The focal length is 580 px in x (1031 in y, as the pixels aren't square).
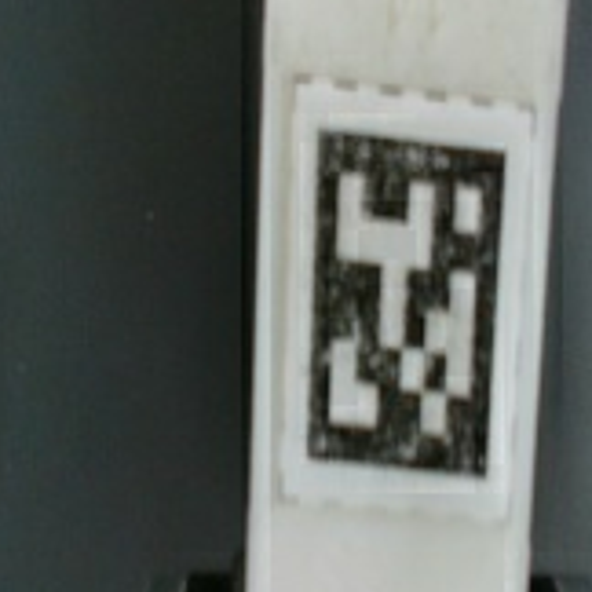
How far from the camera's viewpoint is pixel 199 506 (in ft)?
0.388

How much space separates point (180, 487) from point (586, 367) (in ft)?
0.269

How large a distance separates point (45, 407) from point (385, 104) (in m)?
0.086

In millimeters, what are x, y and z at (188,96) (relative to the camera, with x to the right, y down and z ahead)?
(-20, -21, 111)

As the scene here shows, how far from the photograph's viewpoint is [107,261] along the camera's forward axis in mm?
115

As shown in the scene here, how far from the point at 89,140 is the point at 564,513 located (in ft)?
0.335

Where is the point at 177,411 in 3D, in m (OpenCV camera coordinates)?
(-0.024, 0.013, 0.117)

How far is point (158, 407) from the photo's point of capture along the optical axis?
0.383 ft

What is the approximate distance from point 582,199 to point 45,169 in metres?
0.103

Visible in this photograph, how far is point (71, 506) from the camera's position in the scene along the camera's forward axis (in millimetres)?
120

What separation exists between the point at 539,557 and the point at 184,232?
80 mm

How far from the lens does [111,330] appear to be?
116mm

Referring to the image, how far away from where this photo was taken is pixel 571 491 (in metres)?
0.113

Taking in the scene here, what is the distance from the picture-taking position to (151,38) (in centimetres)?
11.0

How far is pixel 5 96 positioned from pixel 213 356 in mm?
47

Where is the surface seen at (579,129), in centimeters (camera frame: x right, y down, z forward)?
(5.4, -1.8, 10.7)

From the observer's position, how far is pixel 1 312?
0.384 ft

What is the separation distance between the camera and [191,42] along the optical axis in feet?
0.361
